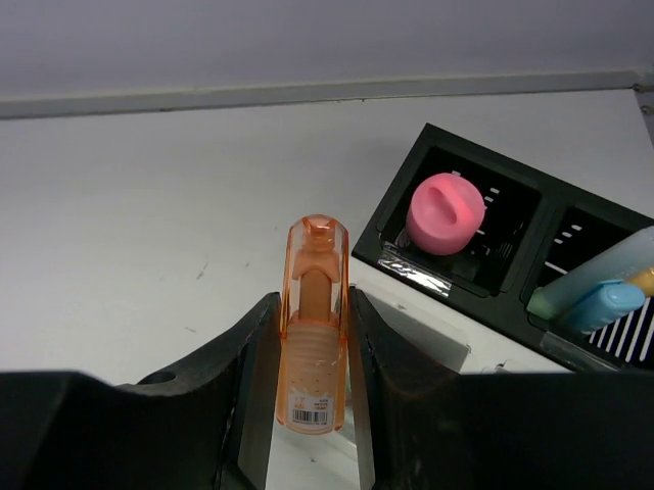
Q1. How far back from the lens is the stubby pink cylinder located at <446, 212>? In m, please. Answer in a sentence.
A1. Seen from the camera, the stubby pink cylinder located at <446, 212> lies at a depth of 0.223 m.

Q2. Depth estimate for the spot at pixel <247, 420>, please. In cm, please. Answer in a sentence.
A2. The spot at pixel <247, 420> is at a depth of 8.1 cm.

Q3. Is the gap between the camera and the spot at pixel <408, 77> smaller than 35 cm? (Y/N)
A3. N.

